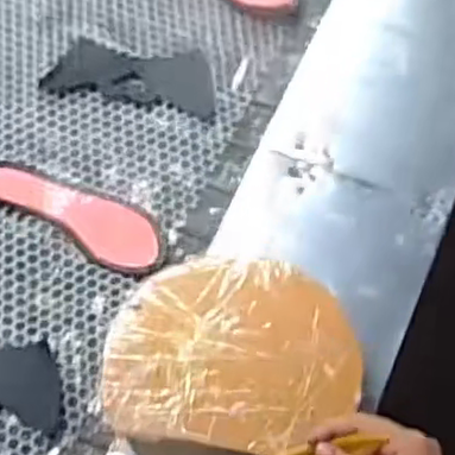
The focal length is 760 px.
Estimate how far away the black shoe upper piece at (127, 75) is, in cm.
95.6
